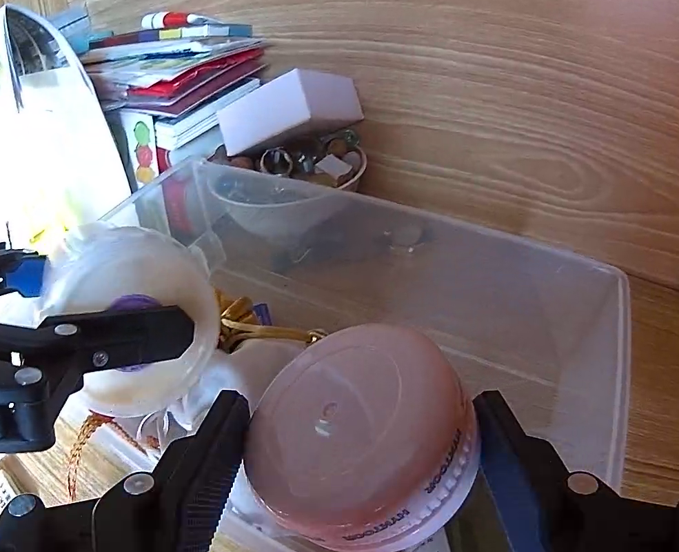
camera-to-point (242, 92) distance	11.1 inches
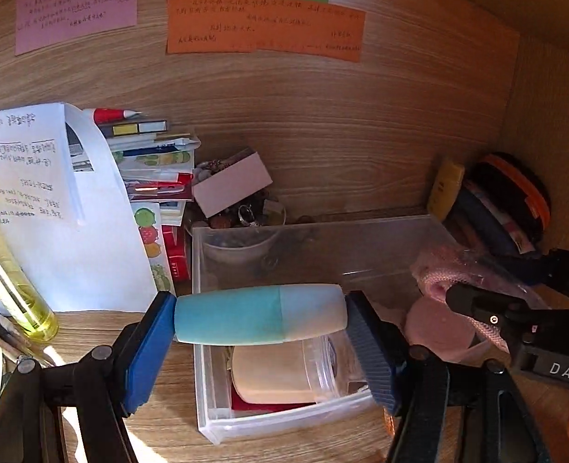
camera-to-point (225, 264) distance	10.5 inches
